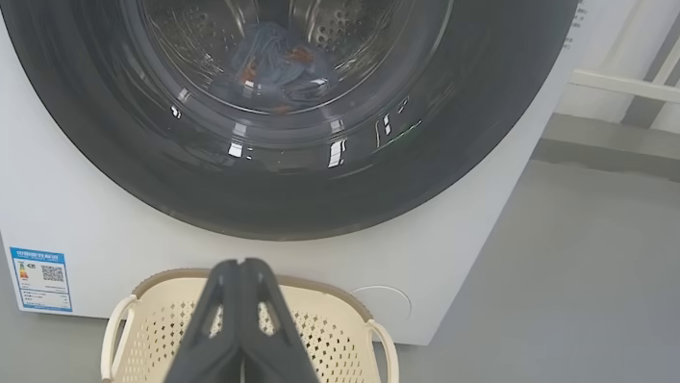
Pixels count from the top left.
In terms of distance from the camera, does the surface at (637, 366) exceed the surface at (556, 12)? Answer: Yes.
Tell me the distance between the camera and the surface at (418, 268). Answer: Approximately 60.6 cm.
Quick one: the surface at (94, 10) nearer the lens than the surface at (597, 166)? Answer: Yes.
Work out how far the surface at (418, 268) is from the surface at (597, 166). Answer: Approximately 113.2 cm.
distance from the surface at (110, 83) to the surface at (637, 366)? Answer: Approximately 84.2 cm.
what is distance of the surface at (110, 83) to the camera Answer: Approximately 40.2 cm.
Work out how far the surface at (94, 10) is from the surface at (137, 111). Answer: Approximately 9.6 cm.
Tell me the distance between the camera and the surface at (137, 111). Answer: Approximately 42.1 cm.
